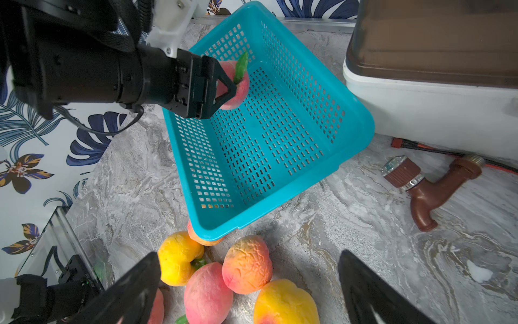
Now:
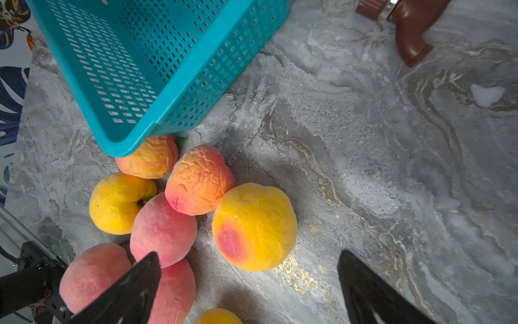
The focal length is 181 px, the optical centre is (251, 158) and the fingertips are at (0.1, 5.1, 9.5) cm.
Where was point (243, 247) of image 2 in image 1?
out of view
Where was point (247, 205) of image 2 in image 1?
[287, 306]
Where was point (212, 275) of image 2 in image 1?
out of view
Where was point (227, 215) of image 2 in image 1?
[270, 309]
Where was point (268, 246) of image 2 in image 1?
out of view
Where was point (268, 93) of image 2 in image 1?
[309, 206]
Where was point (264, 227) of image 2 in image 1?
out of view
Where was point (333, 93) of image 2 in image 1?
[360, 226]
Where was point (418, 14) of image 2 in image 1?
[428, 200]
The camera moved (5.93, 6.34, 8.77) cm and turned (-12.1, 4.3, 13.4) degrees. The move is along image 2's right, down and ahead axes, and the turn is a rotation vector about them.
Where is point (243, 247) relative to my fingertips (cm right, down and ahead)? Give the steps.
Match in image 1: out of view, so can't triangulate
Depth: about 14.9 cm
Right of the camera: about -0.6 cm
Down from the camera: about 6.8 cm
From the fingertips = (right, down, depth) - fingertips = (-0.6, 6.8, 14.9) - (0.1, 5.1, 9.5) = (-0.7, 1.7, 5.4) cm
Between the fingers? no
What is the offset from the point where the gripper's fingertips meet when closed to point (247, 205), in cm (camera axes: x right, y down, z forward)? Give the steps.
Match in image 1: (287, 306)
Lens distortion: small
With the camera's turn undone = (287, 306) rotated by (12.1, -4.3, -13.4) degrees = (294, 241)
Disparity in x = 294 - 247 = 47 px
Pixels from centre = 294 - 251 = 43 px
Depth = (focal length * move right - pixels from centre * move ahead) / disparity = (181 * 5.93 - 43 * 8.77) / 47 = (1073.33 - 377.11) / 47 = 696.22 / 47 = 14.8 cm
Right of the camera: about -0.3 cm
Down from the camera: about 3.6 cm
From the fingertips = (right, down, depth) - fingertips = (-0.3, 3.6, 14.8) - (0.1, 5.1, 9.5) = (-0.4, -1.5, 5.3) cm
Between the fingers? no
